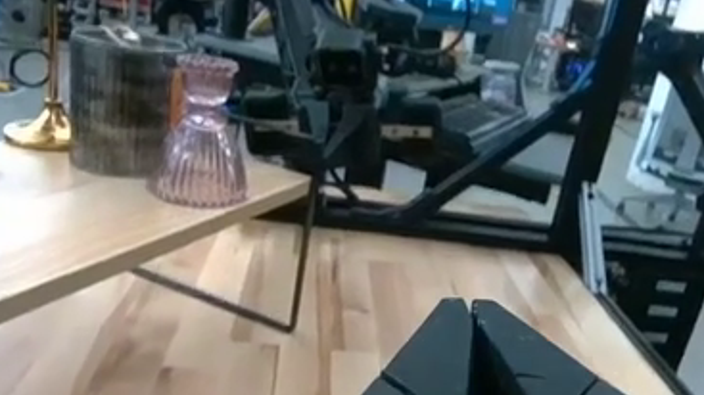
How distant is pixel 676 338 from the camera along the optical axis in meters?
0.828

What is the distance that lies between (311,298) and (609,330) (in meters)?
0.251

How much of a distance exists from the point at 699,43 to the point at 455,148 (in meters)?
0.397

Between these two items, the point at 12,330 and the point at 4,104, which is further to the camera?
the point at 4,104

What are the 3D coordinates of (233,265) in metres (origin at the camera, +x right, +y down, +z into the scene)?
(-0.097, 0.057, 0.523)

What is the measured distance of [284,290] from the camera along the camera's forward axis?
0.501m

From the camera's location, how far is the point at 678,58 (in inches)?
34.88

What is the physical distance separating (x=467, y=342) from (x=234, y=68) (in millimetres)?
356

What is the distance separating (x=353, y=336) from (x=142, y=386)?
0.147m

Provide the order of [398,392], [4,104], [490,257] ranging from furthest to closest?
[4,104] → [490,257] → [398,392]

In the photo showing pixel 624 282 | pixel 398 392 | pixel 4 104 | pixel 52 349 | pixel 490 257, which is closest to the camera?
pixel 398 392

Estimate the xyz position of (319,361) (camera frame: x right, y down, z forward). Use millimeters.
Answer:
(-22, 113, 429)

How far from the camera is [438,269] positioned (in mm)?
559

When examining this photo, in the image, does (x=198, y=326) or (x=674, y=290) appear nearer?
(x=198, y=326)

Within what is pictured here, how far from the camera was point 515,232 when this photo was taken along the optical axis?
2.243ft

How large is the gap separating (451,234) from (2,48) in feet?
11.812

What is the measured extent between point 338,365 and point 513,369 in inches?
14.38

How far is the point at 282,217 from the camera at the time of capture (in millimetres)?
606

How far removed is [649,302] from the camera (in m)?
0.814

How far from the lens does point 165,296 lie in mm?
476

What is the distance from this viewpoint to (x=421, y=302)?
0.508m

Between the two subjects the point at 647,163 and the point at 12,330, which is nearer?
the point at 12,330

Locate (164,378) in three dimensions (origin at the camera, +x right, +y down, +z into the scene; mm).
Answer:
(-117, 114, 399)
